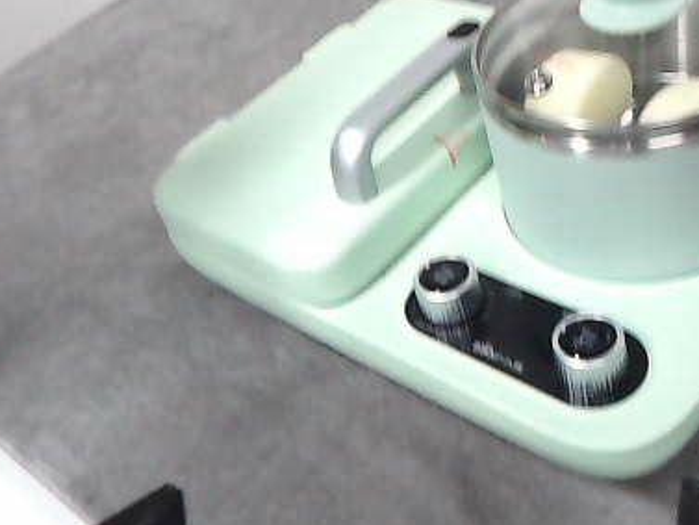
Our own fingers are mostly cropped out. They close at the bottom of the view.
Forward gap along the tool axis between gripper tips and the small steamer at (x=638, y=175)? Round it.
about 26 cm
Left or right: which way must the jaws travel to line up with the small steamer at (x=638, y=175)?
right
